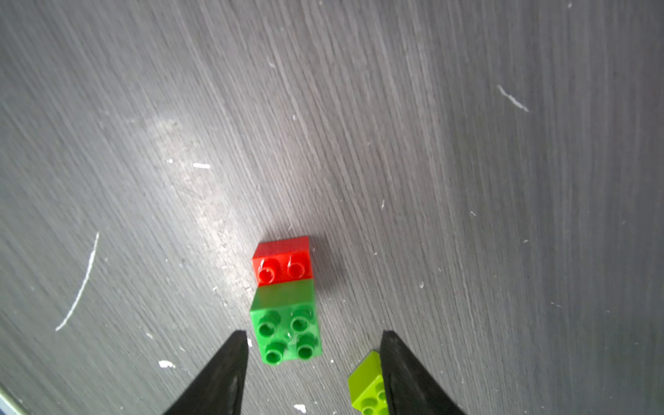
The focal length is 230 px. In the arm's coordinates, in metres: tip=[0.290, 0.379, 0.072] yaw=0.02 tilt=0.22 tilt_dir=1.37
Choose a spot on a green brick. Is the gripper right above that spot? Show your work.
Green brick: pixel (284, 317)
Going straight down, the gripper lands at: (320, 311)
Error right in the picture: about -0.017 m
Error up in the picture: about -0.002 m
Picture right, in the arm's axes = (cos(yaw), sin(yaw)) = (cos(0.02), sin(0.02)) = (1.000, 0.020)
Picture up, in the arm's axes = (-sin(yaw), cos(yaw)) = (-0.020, 1.000)
Move = error right * picture right + error up * picture up = -0.017 * (1.000, 0.020) + (-0.002) * (-0.020, 1.000) = (-0.017, -0.002) m
New position = tip + move = (0.290, 0.379) + (-0.017, -0.002) = (0.273, 0.377) m
Distance to move = sqrt((-0.017)^2 + (-0.002)^2) = 0.017 m
Lined up (within 0.02 m)? 0.017 < 0.02, so yes
